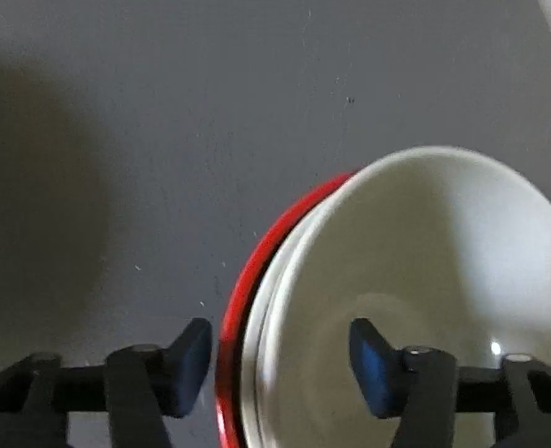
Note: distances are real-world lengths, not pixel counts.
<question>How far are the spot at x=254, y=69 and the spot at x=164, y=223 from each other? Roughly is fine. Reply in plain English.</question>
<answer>Looks like 11 centimetres.</answer>
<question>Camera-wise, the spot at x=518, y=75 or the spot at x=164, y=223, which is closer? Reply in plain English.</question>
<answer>Looks like the spot at x=164, y=223.</answer>
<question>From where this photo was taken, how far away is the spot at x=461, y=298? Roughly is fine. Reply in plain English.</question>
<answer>I'd say 20 centimetres.</answer>
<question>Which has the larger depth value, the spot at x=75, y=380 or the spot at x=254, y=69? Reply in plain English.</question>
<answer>Probably the spot at x=254, y=69.</answer>
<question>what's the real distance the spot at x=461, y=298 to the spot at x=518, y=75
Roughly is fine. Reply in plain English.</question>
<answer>That's roughly 27 centimetres.</answer>
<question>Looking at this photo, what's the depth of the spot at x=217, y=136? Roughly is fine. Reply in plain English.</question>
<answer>It's about 25 centimetres away.</answer>
